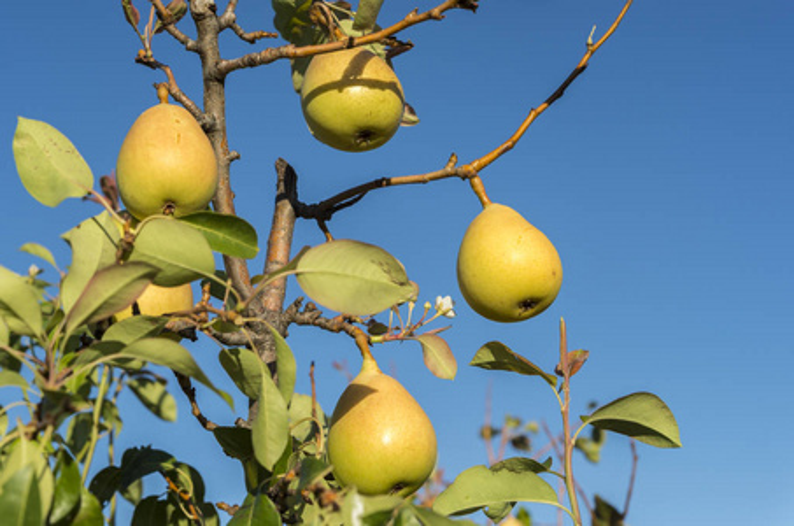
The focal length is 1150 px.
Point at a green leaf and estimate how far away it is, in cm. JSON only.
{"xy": [493, 490], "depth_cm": 76.2}
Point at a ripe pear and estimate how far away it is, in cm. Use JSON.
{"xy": [381, 437], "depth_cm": 73.9}
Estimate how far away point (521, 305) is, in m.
0.82
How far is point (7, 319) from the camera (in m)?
0.64
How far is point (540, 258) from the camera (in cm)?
81.1
